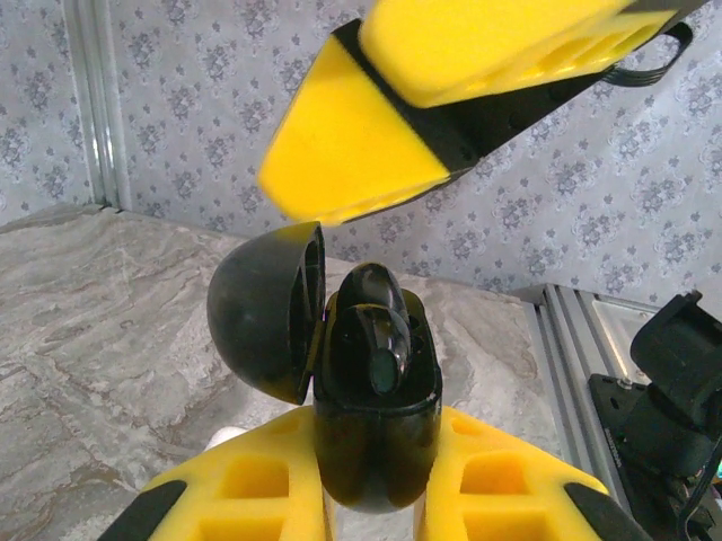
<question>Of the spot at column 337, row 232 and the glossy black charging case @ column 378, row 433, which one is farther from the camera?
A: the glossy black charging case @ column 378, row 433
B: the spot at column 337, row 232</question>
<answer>B: the spot at column 337, row 232</answer>
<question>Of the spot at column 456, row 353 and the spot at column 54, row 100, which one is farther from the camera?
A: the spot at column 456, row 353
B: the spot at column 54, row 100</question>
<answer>B: the spot at column 54, row 100</answer>
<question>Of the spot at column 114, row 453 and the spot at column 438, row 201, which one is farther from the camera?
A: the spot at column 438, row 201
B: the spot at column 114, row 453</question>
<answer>A: the spot at column 438, row 201</answer>
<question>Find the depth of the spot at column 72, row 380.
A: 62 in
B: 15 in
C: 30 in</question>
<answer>B: 15 in</answer>
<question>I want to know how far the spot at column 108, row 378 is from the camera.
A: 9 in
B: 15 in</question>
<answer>B: 15 in</answer>
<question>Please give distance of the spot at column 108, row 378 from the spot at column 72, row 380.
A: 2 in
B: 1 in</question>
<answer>B: 1 in</answer>
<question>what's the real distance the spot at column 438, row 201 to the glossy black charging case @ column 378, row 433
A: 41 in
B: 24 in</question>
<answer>B: 24 in</answer>
